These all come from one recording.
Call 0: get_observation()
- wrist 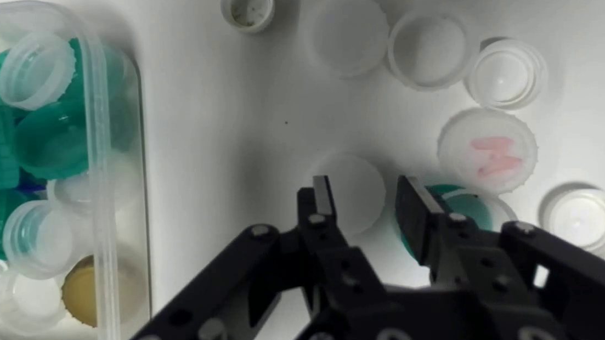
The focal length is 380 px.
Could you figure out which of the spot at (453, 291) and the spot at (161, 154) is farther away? spot at (161, 154)
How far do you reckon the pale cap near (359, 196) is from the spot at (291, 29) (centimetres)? 9.2
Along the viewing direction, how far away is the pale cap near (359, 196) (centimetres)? 18.2
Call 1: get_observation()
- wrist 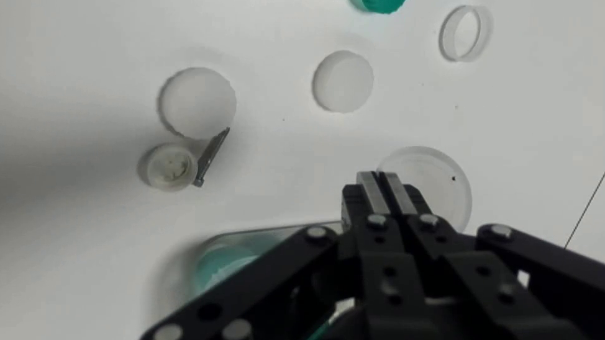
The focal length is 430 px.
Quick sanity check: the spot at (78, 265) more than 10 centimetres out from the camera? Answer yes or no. yes
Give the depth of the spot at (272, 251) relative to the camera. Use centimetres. 11.3
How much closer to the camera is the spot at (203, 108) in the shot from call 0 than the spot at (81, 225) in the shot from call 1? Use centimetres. 3.5
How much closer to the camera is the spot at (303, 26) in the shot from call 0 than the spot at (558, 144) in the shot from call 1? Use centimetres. 24.6
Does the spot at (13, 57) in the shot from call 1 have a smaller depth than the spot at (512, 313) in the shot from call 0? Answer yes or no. no
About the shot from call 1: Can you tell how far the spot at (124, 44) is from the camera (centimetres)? 20.6
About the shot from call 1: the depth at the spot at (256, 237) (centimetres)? 28.7
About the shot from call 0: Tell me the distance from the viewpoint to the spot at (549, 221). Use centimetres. 18.0
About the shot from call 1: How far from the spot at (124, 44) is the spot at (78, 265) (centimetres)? 12.7
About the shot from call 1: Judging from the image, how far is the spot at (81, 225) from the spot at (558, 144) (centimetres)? 43.6
